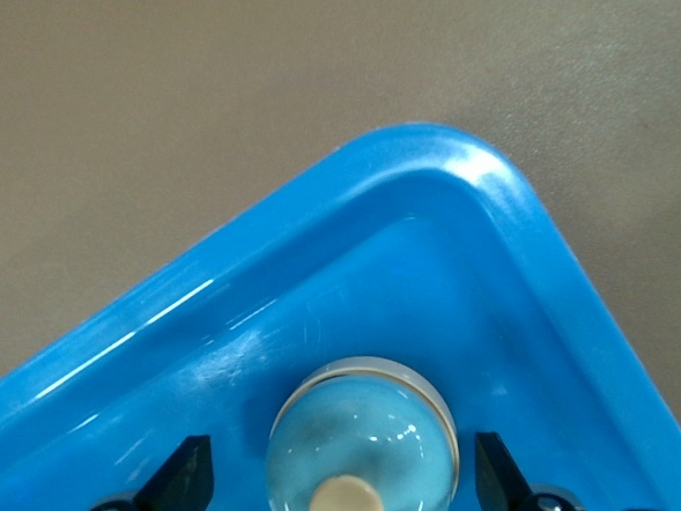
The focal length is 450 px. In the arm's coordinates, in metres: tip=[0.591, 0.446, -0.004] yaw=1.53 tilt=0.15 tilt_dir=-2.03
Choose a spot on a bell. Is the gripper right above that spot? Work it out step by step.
Bell: at (361, 464)
Where the gripper would land: (343, 442)
Offset right in the picture ≈ 0.013 m
Offset up in the picture ≈ 0.010 m (measured parallel to the ground, though from here the point appears below the landing spot)
Picture right, in the arm's axes = (cos(yaw), sin(yaw)) = (cos(1.53), sin(1.53)) = (0.041, 0.999)
Picture up, in the arm's axes = (-sin(yaw), cos(yaw)) = (-0.999, 0.041)
Move = offset right × picture right + offset up × picture up = 0.013 × (0.041, 0.999) + 0.010 × (-0.999, 0.041) = (-0.009, 0.013) m
Target = tip + move = (0.591, 0.446) + (-0.009, 0.013) = (0.582, 0.459) m
Distance to move = √((-0.009)² + 0.013²) = 0.016 m
Lined up (within 0.02 m)? 0.016 < 0.02, so yes
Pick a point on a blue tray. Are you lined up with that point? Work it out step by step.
Blue tray: at (543, 279)
Where the gripper would land: (343, 442)
Offset right in the picture ≈ 0.064 m
Offset up in the picture ≈ 0.061 m
Picture right, in the arm's axes = (cos(yaw), sin(yaw)) = (cos(1.53), sin(1.53)) = (0.041, 0.999)
Picture up, in the arm's axes = (-sin(yaw), cos(yaw)) = (-0.999, 0.041)
Move = offset right × picture right + offset up × picture up = 0.064 × (0.041, 0.999) + 0.061 × (-0.999, 0.041) = (-0.058, 0.066) m
Target = tip + move = (0.591, 0.446) + (-0.058, 0.066) = (0.533, 0.512) m
Distance to move = √((-0.058)² + 0.066²) = 0.088 m
Lined up (within 0.02 m)? 0.088 ≥ 0.02, so no
